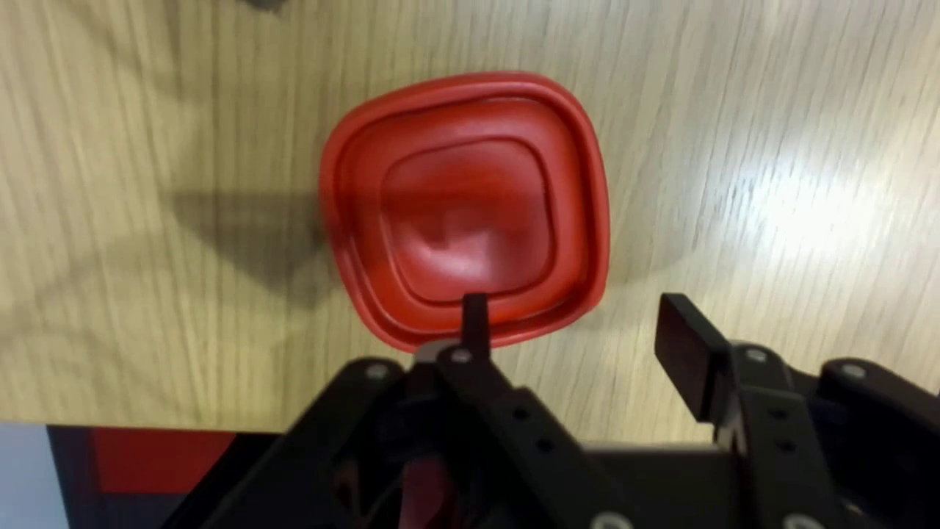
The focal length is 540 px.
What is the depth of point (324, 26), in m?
0.199
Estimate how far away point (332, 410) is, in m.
0.103
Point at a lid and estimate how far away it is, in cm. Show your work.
Pixel: (470, 213)
Opposite edges: (330, 239), (607, 186)
Size in pixels = √((607 − 330)² + (239 − 186)²) = 282 px
Actual size ≈ 11.0 cm
Depth = focal length × actual size / size in pixels = 540 × 11.0 / 282 = 21.1 cm
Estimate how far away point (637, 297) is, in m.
0.247
